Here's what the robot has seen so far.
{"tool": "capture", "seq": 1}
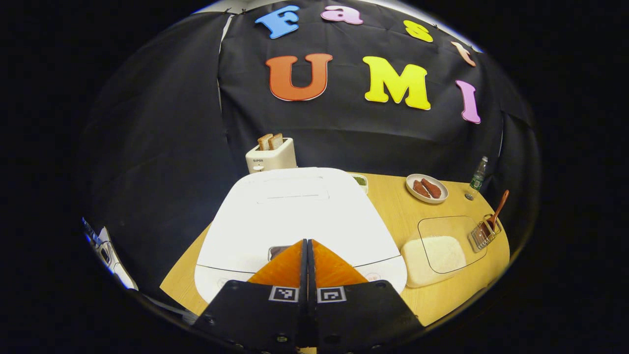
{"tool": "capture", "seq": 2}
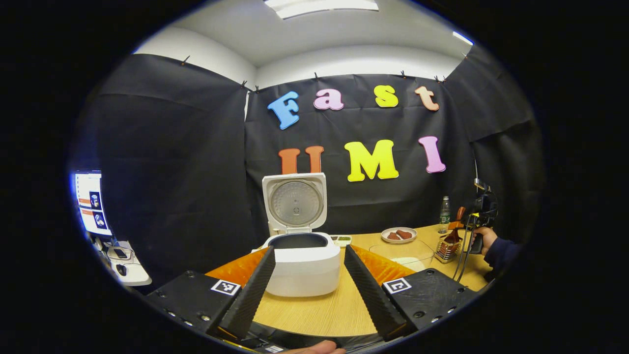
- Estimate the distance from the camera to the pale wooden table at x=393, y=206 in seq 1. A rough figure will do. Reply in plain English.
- The scene depth at the pale wooden table at x=393, y=206 in seq 1 is 19 inches.
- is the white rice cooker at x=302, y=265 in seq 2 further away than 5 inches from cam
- yes
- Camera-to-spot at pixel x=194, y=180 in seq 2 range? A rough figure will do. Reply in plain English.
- Along the camera's viewing axis, the spot at pixel x=194, y=180 in seq 2 is 29 inches out.
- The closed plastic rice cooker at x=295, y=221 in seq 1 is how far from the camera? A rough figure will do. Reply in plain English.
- Relative to the camera, the closed plastic rice cooker at x=295, y=221 in seq 1 sits at a depth of 8 inches.
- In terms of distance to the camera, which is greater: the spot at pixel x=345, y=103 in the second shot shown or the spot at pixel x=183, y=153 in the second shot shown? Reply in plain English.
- Comparing how far the spot at pixel x=345, y=103 in the second shot shown and the spot at pixel x=183, y=153 in the second shot shown are from the camera, the farther is the spot at pixel x=345, y=103 in the second shot shown.
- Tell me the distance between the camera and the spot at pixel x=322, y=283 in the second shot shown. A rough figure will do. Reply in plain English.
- From the lens, the spot at pixel x=322, y=283 in the second shot shown is about 12 inches away.
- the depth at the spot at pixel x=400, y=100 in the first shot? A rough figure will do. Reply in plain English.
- The spot at pixel x=400, y=100 in the first shot has a depth from the camera of 23 inches.
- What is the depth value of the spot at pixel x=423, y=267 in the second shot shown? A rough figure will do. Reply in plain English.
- The depth of the spot at pixel x=423, y=267 in the second shot shown is 14 inches.
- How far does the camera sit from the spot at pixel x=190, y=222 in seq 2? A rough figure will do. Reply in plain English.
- In camera coordinates, the spot at pixel x=190, y=222 in seq 2 has a depth of 27 inches.
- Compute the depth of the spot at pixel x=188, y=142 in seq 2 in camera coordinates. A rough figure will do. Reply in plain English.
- The estimated depth of the spot at pixel x=188, y=142 in seq 2 from the camera is 28 inches.
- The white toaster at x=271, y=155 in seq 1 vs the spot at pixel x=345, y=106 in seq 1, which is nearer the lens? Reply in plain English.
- Of the white toaster at x=271, y=155 in seq 1 and the spot at pixel x=345, y=106 in seq 1, the lower depth value goes to the white toaster at x=271, y=155 in seq 1.
